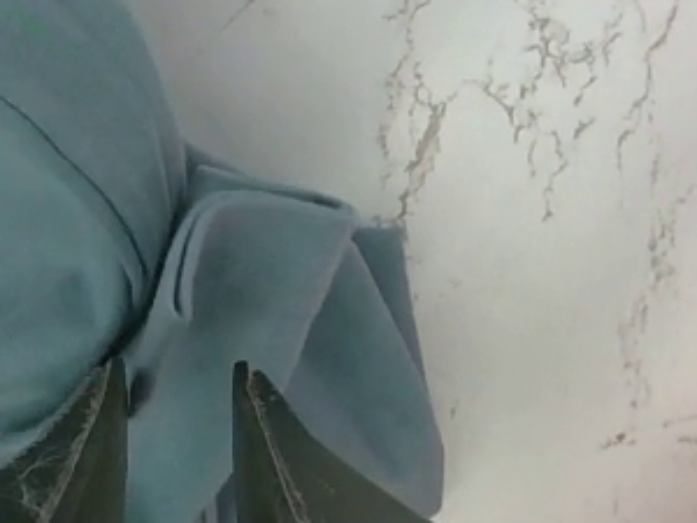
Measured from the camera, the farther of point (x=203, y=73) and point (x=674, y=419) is point (x=674, y=419).
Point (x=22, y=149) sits 15 cm from the camera.
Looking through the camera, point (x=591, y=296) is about 35 cm away.
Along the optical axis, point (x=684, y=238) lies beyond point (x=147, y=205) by 19 cm.
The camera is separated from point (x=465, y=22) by 33 cm.
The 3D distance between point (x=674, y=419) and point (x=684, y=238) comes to 7 cm.
